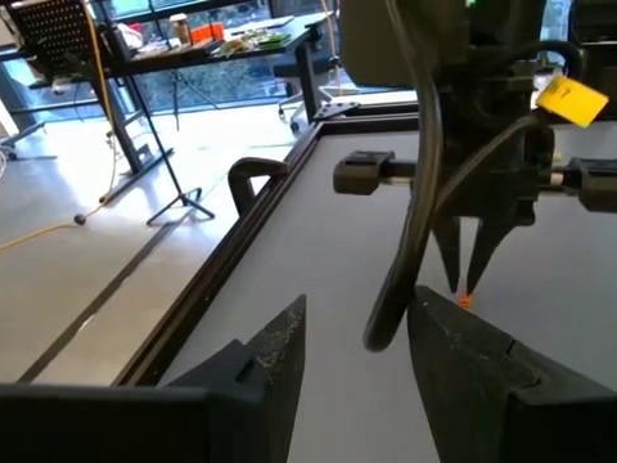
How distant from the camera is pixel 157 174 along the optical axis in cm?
284.2

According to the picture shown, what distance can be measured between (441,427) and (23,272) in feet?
8.254

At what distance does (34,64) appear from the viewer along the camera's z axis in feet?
6.806

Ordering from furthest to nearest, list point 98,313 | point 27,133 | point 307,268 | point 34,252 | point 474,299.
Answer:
point 27,133 > point 34,252 > point 98,313 > point 307,268 > point 474,299

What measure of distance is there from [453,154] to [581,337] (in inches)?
6.26

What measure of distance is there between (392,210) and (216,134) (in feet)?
9.992

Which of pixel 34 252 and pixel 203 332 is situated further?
pixel 34 252

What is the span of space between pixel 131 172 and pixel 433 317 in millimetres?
3072

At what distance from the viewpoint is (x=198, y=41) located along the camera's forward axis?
6.693ft

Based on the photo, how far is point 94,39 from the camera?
1879 millimetres

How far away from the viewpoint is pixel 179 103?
11.877 feet

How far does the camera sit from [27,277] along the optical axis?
206.4 centimetres

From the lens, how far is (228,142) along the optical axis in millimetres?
3102

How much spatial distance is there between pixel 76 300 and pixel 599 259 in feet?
6.504

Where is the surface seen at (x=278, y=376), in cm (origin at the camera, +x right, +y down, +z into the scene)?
(-0.5, 2.4, 6.8)

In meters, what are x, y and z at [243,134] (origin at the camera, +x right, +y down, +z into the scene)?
(-0.494, -0.738, 3.174)

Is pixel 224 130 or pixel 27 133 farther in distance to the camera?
pixel 27 133

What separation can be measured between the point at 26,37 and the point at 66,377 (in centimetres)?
161.8

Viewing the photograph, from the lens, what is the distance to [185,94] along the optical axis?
355.3 cm

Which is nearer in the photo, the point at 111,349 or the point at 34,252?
the point at 111,349

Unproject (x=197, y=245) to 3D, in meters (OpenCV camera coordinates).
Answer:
(-0.544, 0.067, 2.038)

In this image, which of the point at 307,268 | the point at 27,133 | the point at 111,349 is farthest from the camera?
the point at 27,133

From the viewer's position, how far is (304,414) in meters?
0.259
